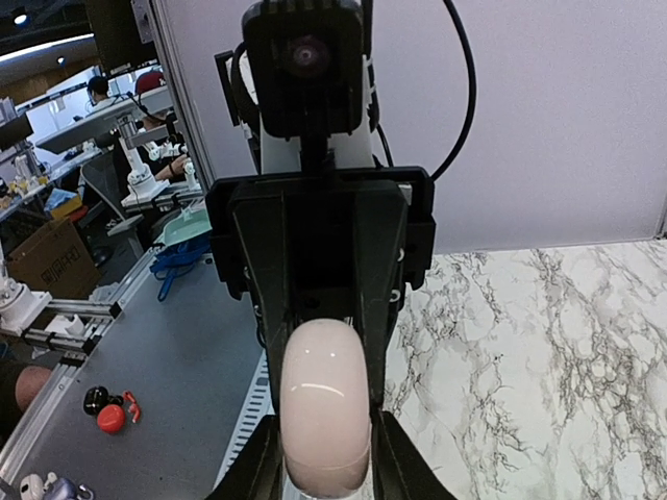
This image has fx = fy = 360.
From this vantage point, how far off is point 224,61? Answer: That's 16.2 inches.
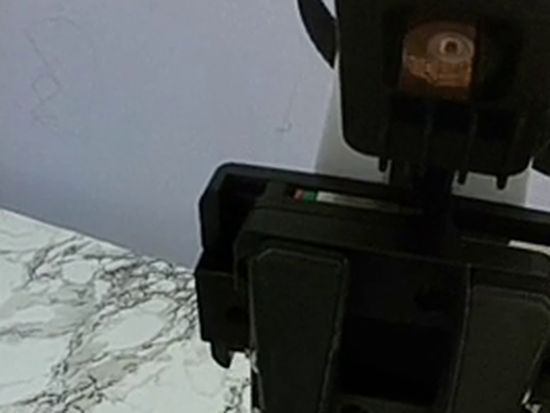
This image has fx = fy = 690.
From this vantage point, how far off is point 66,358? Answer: That's 23.5 inches.
